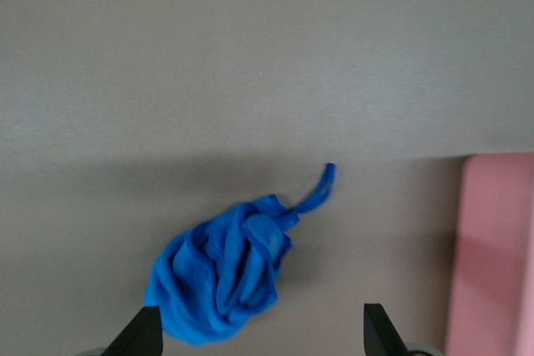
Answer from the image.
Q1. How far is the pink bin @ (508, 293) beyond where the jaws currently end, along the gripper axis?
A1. Looks like 0.039 m.

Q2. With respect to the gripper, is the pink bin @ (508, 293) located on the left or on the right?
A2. Pretty sure it's right.

